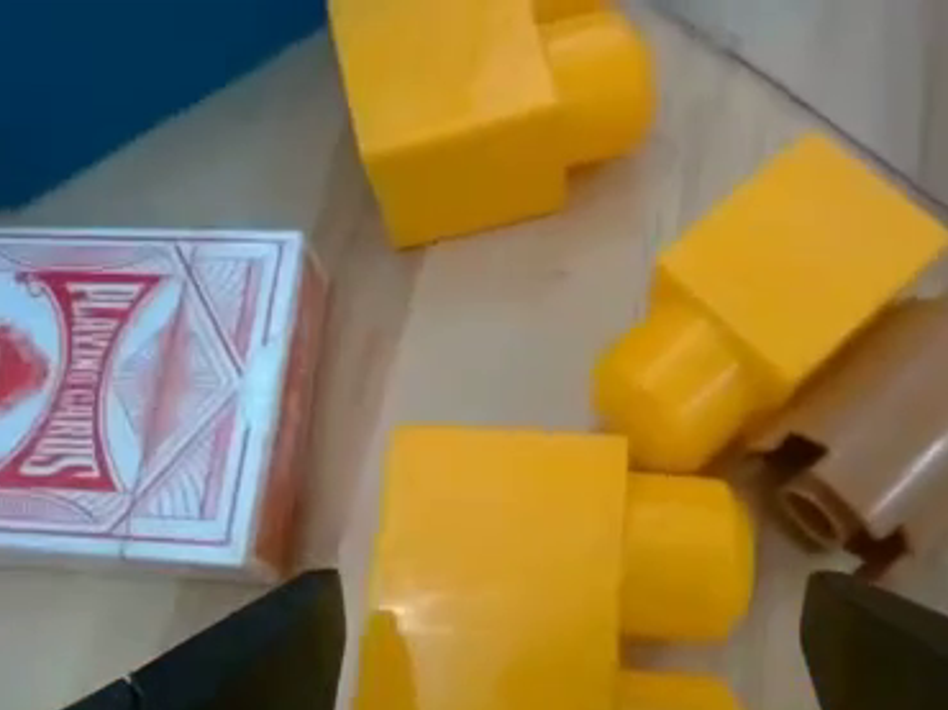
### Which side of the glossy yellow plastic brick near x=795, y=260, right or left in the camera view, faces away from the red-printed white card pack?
Right

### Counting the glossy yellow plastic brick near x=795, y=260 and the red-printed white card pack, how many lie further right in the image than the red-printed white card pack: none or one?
One

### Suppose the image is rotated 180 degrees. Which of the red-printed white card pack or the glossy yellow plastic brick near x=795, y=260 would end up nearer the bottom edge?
The glossy yellow plastic brick

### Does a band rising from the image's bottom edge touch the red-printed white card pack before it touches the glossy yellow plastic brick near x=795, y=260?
Yes

